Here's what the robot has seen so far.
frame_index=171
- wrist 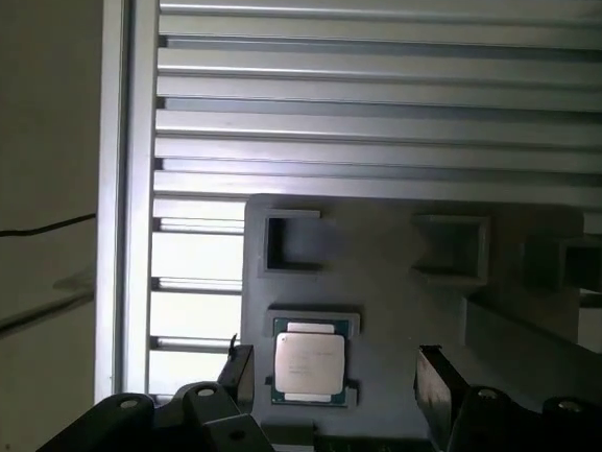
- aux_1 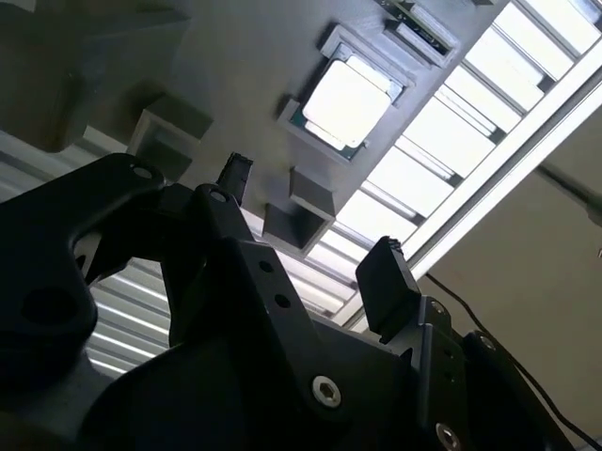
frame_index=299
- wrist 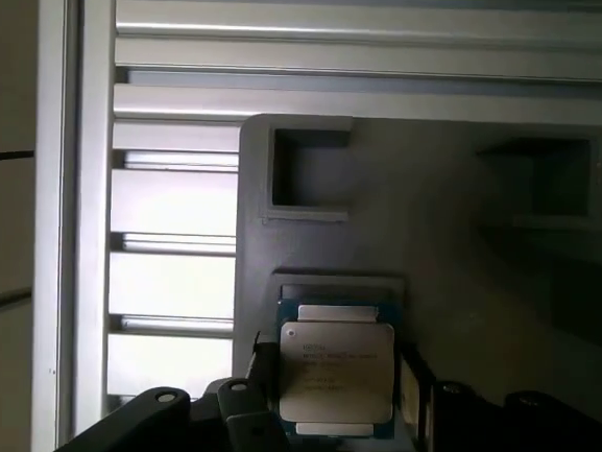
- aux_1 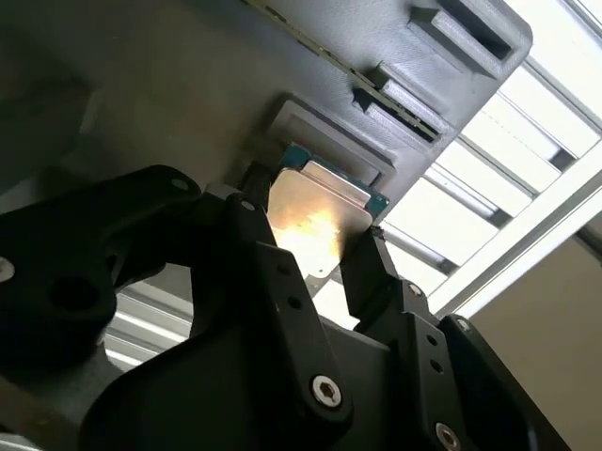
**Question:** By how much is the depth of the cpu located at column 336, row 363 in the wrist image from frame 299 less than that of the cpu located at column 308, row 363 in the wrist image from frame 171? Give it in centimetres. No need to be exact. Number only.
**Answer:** 10

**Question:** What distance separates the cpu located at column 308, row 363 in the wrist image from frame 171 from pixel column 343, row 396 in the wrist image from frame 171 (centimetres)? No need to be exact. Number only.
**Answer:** 3

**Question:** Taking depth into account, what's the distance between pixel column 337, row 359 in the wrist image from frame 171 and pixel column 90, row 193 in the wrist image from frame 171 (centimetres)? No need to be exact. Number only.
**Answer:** 104

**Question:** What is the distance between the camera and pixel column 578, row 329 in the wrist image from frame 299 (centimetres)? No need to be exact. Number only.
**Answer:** 19

